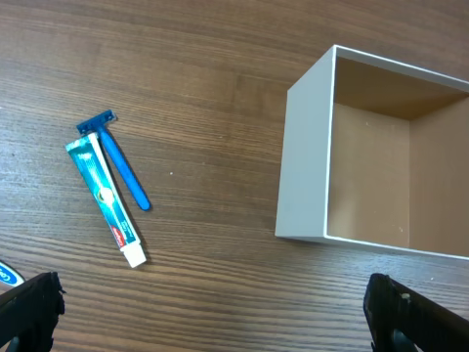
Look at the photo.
How much more must the gripper move forward for its fingers to be level with the container at (386, 180)? In cm, please. No need to be exact.
About 29cm.

How far apart sideways are the gripper tips and the container at (386, 180), and in what direction? In cm, please. No need to be exact.
Estimate: 22cm to the right.

What distance lies between the blue razor at (93, 125) and the tips of the gripper? In cm, please. No need to be exact.
29cm from the fingertips.

